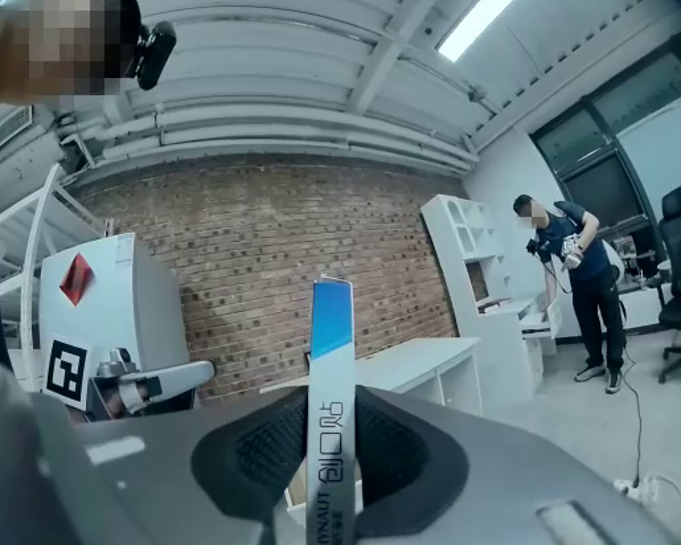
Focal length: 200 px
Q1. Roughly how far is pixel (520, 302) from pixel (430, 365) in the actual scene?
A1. Approx. 4.5ft

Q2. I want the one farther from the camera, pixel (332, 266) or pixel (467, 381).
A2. Pixel (332, 266)

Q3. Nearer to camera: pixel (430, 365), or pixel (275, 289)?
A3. Pixel (430, 365)

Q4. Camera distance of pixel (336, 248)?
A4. Approx. 5.1ft

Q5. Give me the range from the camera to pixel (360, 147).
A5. Approx. 5.9ft

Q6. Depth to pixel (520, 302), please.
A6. Approx. 4.8ft

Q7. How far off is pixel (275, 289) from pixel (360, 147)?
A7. Approx. 5.1ft

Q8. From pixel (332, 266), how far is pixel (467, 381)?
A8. Approx. 3.9ft

